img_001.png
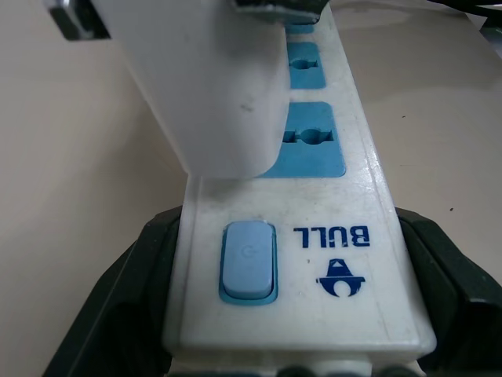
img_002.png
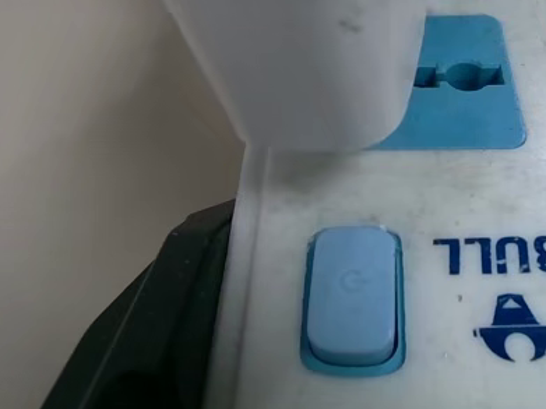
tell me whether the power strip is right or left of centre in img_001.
right

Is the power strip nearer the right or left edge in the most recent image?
right

